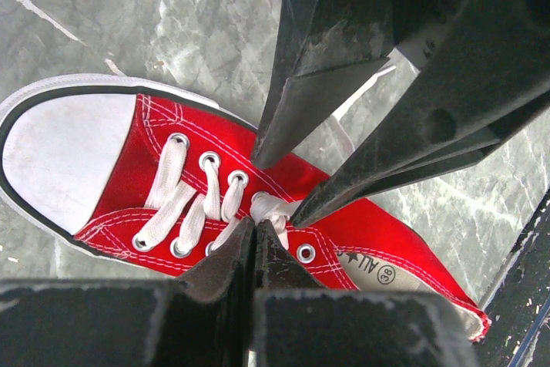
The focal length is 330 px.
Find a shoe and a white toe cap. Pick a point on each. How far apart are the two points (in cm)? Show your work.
Shoe: at (117, 153), depth ≈ 13.9 cm
White toe cap: at (65, 142), depth ≈ 13.1 cm
Offset in the image plane ≈ 1.8 cm
Depth offset = 13.9 − 13.1 = 0.8 cm
Distance = √(offset in the image plane² + depth offset²) = √(1.8² + 0.8²) = 2.0 cm
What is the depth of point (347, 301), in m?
0.033
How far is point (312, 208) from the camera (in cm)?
12.7
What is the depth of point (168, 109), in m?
0.149
